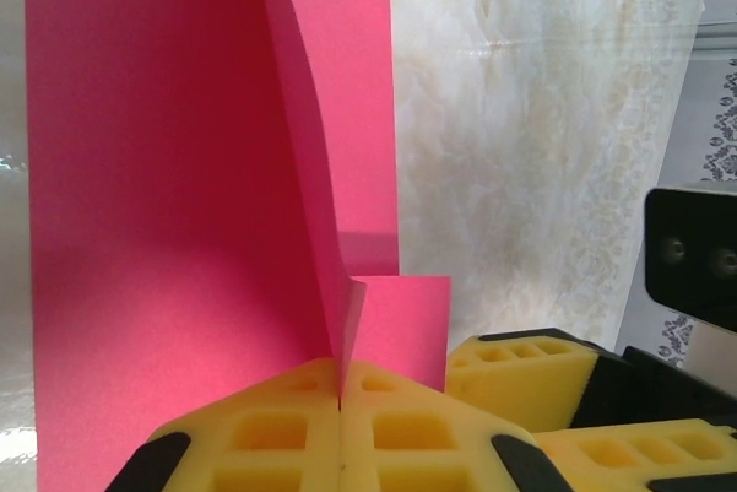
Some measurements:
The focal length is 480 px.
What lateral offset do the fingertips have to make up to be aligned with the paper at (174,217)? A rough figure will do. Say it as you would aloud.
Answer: Left by four centimetres
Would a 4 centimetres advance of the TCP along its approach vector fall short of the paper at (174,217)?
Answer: No
